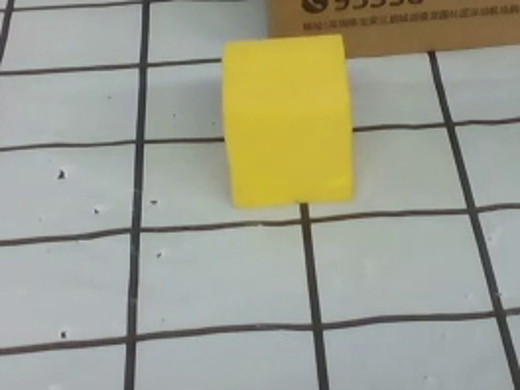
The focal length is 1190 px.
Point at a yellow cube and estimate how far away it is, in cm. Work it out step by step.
Position in the image: (284, 93)
Edge pixels: (282, 41), (294, 202)
Size in the image = √((294 − 282)² + (202 − 41)²) = 161 px
Real size ≈ 4.7 cm
Depth = focal length × real size ÷ size in the image = 1190 × 4.7 ÷ 161 = 34.7 cm
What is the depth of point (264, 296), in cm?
32.1
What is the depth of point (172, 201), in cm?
34.9
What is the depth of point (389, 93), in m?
0.39
